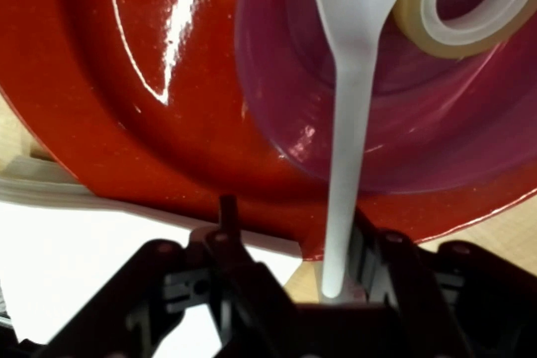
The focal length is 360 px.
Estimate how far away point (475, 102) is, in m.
0.153
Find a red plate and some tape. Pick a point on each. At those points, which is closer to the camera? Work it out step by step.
Red plate: at (199, 124), depth ≈ 17.8 cm
Tape: at (450, 36), depth ≈ 13.0 cm
Comparison: 13.0 < 17.8
Answer: tape
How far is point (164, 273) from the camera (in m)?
0.105
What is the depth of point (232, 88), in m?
0.166
